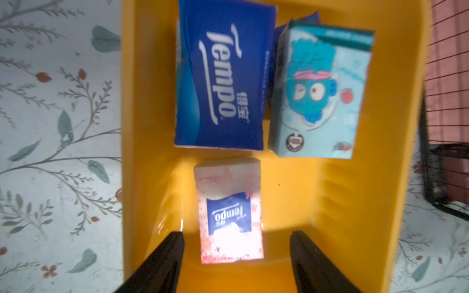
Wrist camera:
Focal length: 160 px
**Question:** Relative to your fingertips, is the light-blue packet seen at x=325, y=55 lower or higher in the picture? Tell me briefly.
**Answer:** The light-blue packet seen at x=325, y=55 is higher in the picture.

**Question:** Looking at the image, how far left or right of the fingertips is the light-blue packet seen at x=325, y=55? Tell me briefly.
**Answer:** My estimate is 5.0 cm right.

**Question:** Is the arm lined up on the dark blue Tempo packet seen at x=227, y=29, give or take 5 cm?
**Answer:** No.

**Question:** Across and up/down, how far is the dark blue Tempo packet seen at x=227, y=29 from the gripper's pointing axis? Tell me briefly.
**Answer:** Move the gripper 0.4 cm left and 10.0 cm up.

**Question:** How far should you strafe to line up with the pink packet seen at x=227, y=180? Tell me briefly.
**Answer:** Looks like 0.5 cm left.

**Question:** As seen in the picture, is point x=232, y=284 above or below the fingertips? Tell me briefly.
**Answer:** Point x=232, y=284 appears below the fingertips in the picture.

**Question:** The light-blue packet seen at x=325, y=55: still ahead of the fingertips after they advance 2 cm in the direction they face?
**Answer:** Yes.

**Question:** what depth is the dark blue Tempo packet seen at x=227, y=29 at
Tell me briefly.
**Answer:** Somewhere near 8.1 cm.

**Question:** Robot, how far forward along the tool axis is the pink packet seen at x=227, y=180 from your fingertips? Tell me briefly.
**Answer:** Roughly 3.4 cm.

